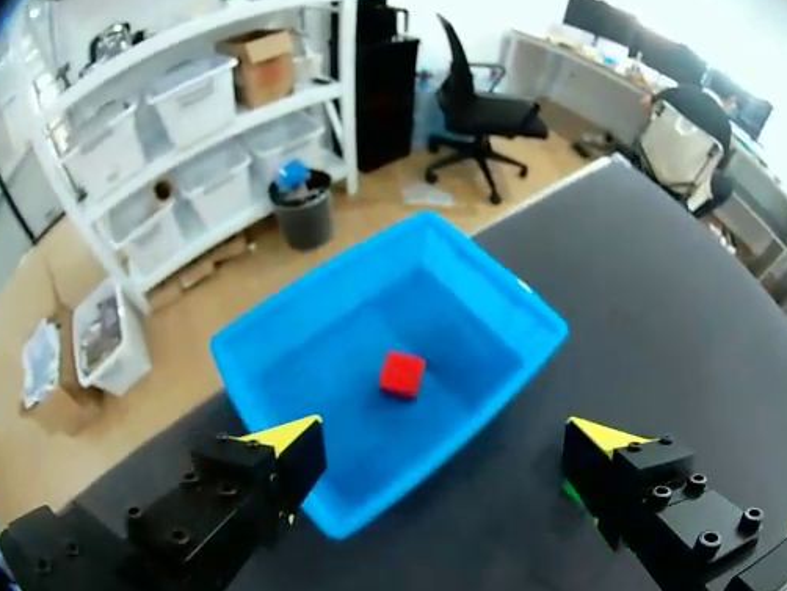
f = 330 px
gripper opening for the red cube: 3.0cm
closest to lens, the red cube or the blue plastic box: the red cube
